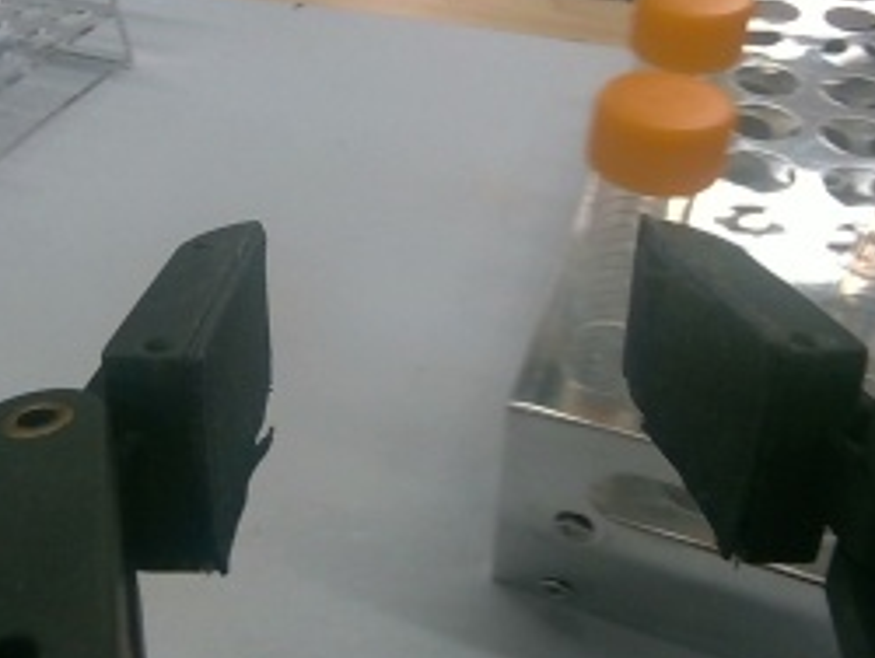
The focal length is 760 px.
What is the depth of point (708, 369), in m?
0.09
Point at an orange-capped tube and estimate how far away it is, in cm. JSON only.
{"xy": [691, 8], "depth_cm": 13.1}
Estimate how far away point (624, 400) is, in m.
0.14
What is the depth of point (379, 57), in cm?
38.6
